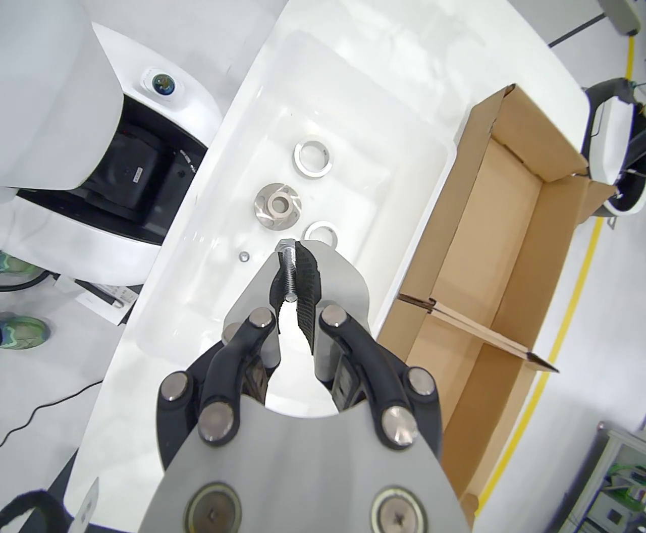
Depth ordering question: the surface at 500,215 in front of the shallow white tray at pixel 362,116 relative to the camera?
no
